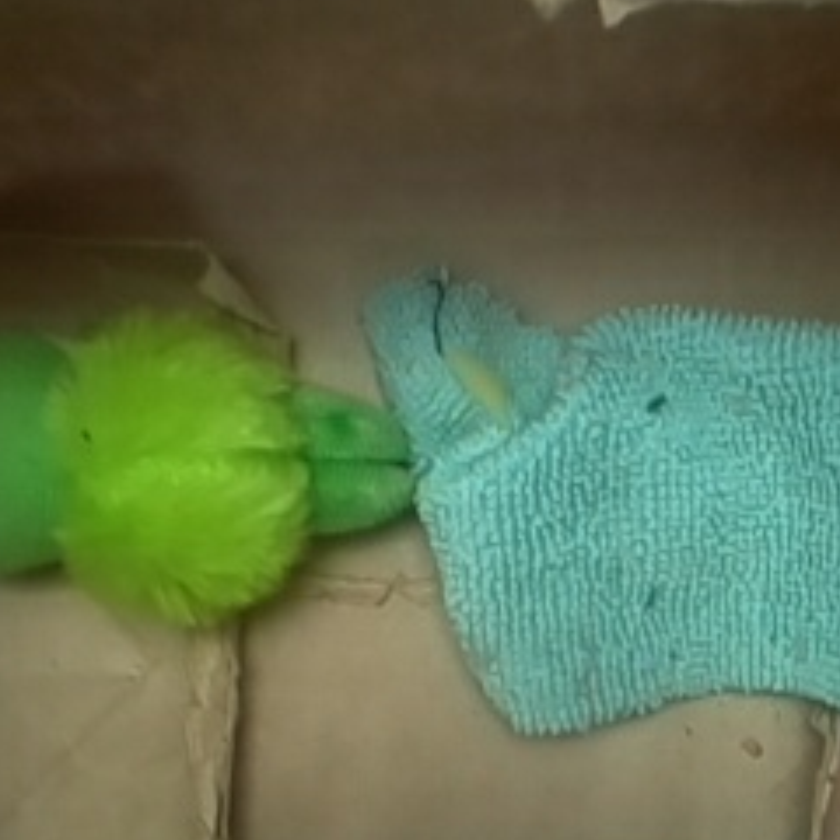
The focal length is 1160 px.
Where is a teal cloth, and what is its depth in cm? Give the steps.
Location: (708, 502)
Edge pixels: (722, 690), (768, 322)
Span in pixels = √((768 − 722)² + (690 − 322)²) = 371 px
Actual span ≈ 6.3 cm
Distance = focal length × actual span ÷ span in pixels = 1160 × 6.3 ÷ 371 = 19.7 cm
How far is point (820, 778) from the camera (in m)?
0.203
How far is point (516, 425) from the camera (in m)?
0.190
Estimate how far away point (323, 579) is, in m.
0.209
